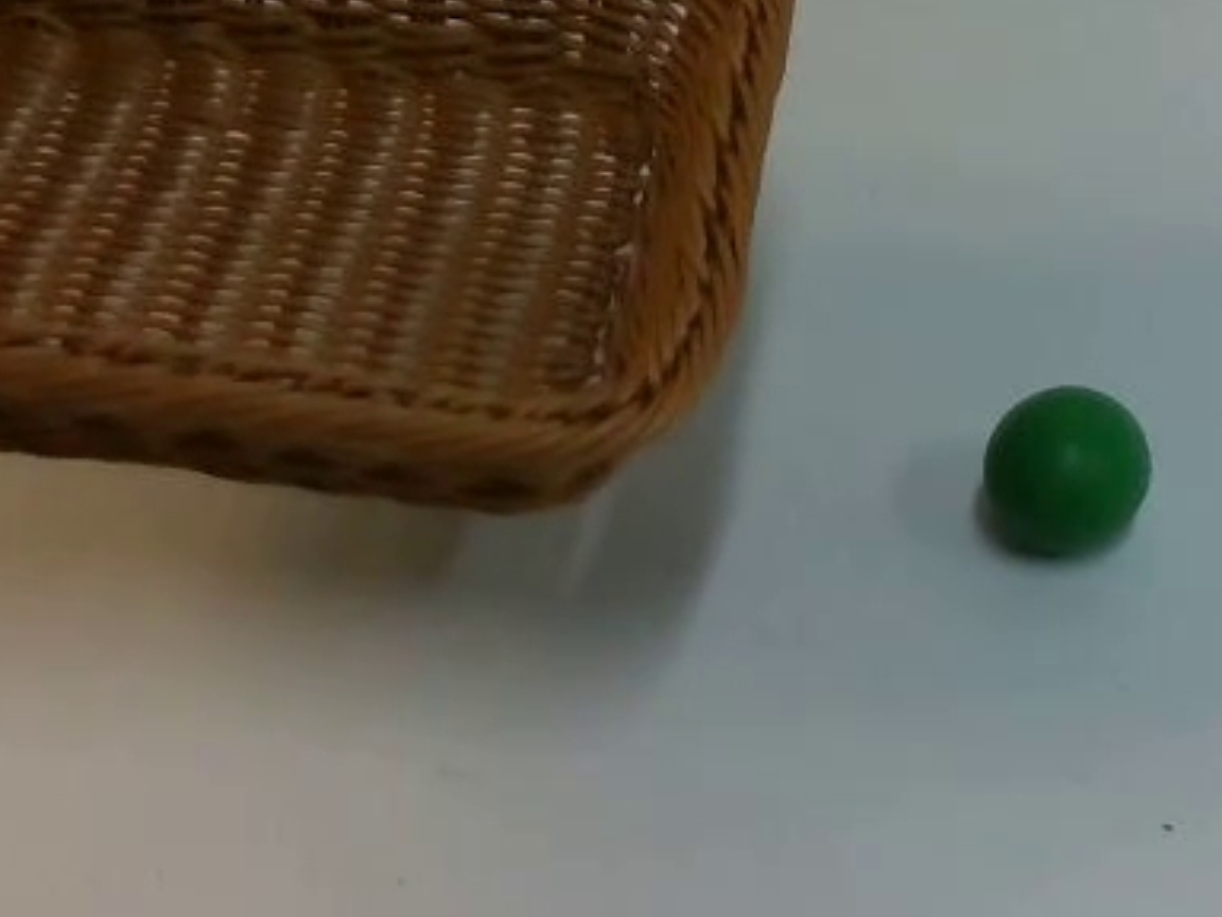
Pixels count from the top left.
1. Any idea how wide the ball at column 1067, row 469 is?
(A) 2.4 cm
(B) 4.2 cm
(B) 4.2 cm
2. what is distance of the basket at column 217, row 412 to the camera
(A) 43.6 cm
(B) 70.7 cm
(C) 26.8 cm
(A) 43.6 cm
